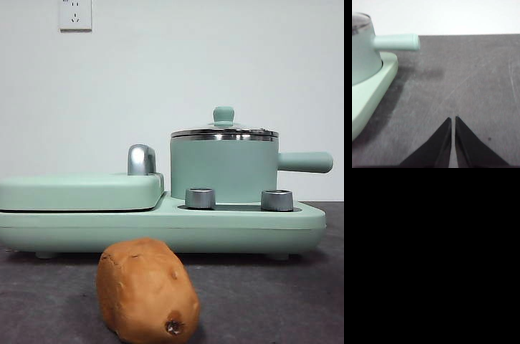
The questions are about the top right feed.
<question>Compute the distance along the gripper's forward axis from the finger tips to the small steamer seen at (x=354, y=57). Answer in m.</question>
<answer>about 0.153 meters</answer>
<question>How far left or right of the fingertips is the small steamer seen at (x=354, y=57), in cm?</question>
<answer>15.9 centimeters left</answer>
